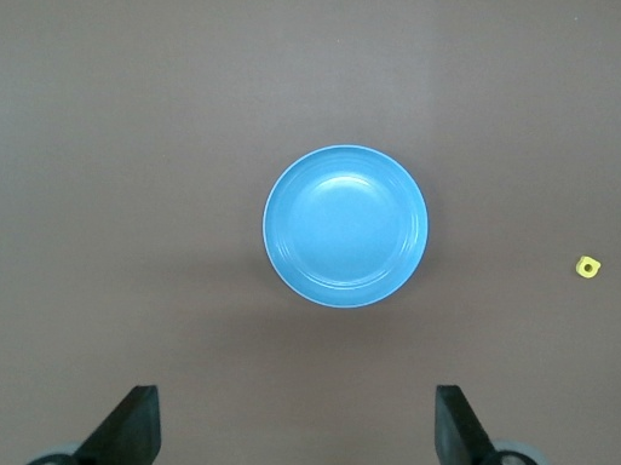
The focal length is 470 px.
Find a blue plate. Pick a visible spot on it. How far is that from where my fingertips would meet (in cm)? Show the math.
Where the fingertips would meet: pixel (298, 395), depth ≈ 16.4 cm
Blue plate: pixel (344, 219), depth ≈ 57.8 cm
Forward = object depth − fingertip depth = 57.8 − 16.4 = 41.4 cm
Right of the fingertips ≈ 3.0 cm
Down from the fingertips ≈ -6.1 cm
Distance = √(forward² + right² + down²) = √(41.4² + 3.0² + (-6.1)²) = 42.0 cm
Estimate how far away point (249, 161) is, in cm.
57.4
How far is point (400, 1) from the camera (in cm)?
55.3
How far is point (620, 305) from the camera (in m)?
0.60
